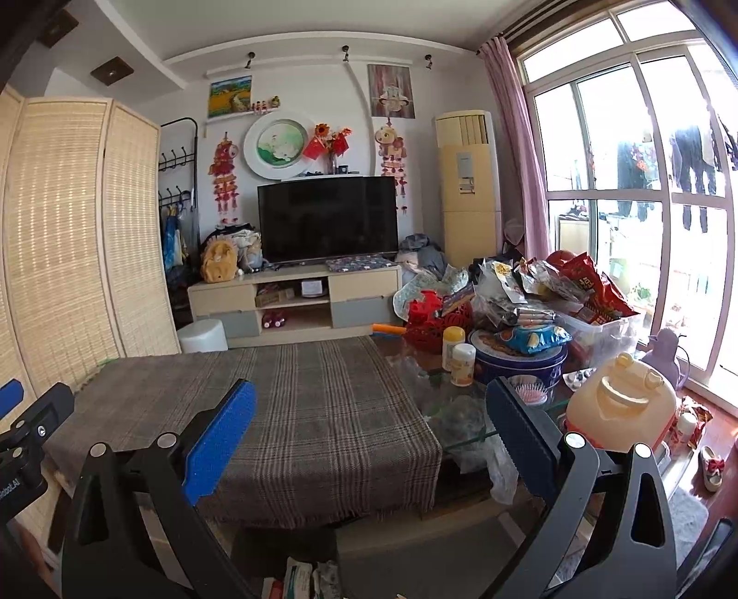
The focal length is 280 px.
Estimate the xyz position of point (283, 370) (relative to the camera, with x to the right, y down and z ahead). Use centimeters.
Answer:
(-21.8, 17.2, 69.5)

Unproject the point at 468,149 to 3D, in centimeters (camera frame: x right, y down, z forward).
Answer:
(74.7, -114.5, 181.0)

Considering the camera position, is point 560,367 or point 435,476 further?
point 560,367

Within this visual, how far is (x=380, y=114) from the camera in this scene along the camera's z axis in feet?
6.838

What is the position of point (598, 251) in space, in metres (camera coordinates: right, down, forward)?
(1.578, -0.358, 1.457)

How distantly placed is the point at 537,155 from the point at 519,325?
6.197ft

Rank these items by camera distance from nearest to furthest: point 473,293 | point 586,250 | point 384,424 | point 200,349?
1. point 384,424
2. point 473,293
3. point 200,349
4. point 586,250

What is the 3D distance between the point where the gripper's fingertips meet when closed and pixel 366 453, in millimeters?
342

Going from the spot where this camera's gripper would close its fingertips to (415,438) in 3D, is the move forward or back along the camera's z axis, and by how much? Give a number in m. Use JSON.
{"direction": "forward", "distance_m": 0.302}

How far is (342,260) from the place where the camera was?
211.7cm

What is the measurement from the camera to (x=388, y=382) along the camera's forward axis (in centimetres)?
62.2

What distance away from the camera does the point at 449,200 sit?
2.012 metres

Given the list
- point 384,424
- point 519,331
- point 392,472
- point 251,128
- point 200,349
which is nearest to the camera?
point 392,472

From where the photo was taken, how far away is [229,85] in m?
1.760

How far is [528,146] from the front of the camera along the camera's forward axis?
1.581 meters

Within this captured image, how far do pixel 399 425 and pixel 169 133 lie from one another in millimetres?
2809

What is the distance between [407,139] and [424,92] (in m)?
0.556

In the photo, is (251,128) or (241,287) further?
(251,128)

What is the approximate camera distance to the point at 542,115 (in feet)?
5.263

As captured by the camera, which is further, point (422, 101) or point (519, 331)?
point (422, 101)

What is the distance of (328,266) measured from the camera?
6.430ft

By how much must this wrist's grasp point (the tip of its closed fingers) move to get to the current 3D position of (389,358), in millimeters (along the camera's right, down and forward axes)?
(55, 108, 616)

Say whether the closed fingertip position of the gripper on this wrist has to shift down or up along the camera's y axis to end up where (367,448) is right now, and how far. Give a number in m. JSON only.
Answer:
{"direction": "down", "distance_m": 0.198}

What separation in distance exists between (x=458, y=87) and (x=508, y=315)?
2.674 meters

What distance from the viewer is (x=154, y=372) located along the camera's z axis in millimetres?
658

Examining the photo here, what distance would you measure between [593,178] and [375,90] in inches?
75.54

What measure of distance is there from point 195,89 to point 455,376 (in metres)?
2.977
